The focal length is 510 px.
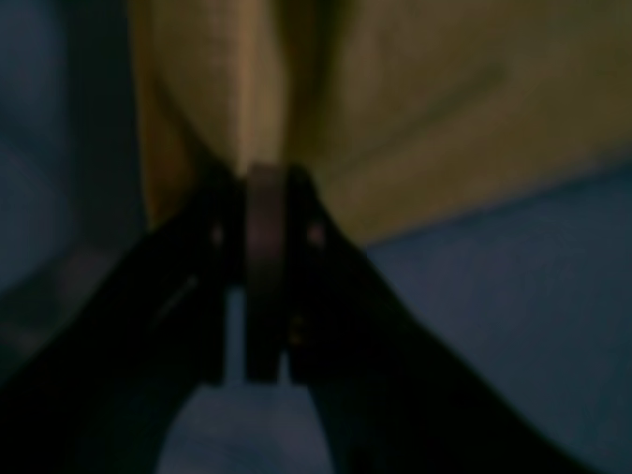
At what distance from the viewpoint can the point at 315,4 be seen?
0.113 metres

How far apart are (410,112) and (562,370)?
84mm

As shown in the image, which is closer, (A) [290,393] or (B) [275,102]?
(B) [275,102]

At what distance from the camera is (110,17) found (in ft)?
0.385

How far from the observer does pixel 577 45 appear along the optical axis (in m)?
0.121

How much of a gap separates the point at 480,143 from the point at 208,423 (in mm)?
108

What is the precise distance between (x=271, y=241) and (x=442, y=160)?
0.177ft

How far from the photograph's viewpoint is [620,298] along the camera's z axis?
5.61 inches

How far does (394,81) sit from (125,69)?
6.4cm

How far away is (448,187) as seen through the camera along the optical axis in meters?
0.128

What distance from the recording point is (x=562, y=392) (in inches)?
5.88

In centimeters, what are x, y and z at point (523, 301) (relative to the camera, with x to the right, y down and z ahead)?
(5.4, 1.7, 14.2)

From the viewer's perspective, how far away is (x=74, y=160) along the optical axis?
0.126 metres

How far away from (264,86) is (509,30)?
5.6 cm

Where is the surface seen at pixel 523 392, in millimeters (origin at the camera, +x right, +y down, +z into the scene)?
(57, 44, 149)

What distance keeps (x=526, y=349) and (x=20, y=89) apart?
150mm

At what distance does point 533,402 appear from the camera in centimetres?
15.0

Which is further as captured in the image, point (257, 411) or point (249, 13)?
point (257, 411)

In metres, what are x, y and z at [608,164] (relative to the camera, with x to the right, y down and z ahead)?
(0.069, -0.017, 0.131)

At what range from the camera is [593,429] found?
153mm
